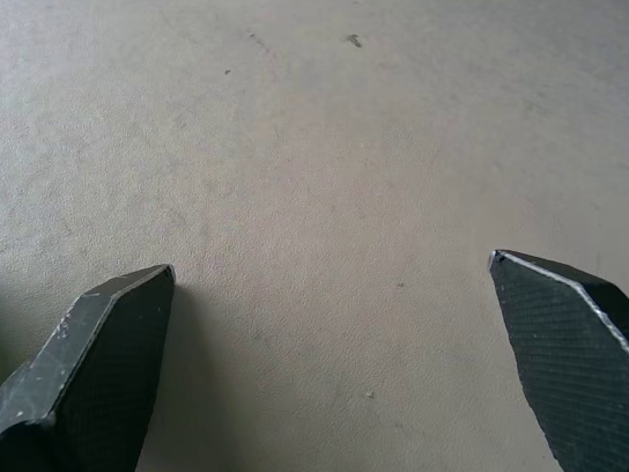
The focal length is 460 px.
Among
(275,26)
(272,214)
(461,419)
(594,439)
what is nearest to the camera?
(594,439)

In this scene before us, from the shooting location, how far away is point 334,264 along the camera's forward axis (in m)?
0.111

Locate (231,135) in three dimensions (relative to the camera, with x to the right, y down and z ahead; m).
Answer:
(-0.024, -0.029, 0.132)

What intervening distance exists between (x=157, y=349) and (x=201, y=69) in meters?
0.100

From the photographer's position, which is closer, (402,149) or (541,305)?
(541,305)

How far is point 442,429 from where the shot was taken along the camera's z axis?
9.2 cm

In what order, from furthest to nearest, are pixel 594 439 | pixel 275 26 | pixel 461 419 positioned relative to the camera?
pixel 275 26
pixel 461 419
pixel 594 439

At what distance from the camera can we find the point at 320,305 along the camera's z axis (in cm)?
10.4

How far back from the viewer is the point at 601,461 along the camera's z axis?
0.067 meters

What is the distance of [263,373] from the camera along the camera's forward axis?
0.305ft

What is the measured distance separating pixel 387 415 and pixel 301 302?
30 mm

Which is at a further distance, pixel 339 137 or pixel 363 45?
pixel 363 45

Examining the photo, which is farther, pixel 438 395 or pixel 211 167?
pixel 211 167

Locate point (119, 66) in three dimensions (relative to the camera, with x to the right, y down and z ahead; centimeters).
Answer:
(-6.1, -5.4, 14.2)

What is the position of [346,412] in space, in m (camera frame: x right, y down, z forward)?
(0.006, 0.036, 0.091)

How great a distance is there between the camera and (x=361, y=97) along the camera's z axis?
0.502ft

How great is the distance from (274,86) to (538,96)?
0.098 metres

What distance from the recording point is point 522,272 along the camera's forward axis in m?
0.093

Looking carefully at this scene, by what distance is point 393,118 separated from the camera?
0.489 ft

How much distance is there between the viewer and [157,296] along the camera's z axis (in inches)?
3.35

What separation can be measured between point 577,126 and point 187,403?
0.158m

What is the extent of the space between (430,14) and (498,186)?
0.312 ft

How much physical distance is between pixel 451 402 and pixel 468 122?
0.318 ft
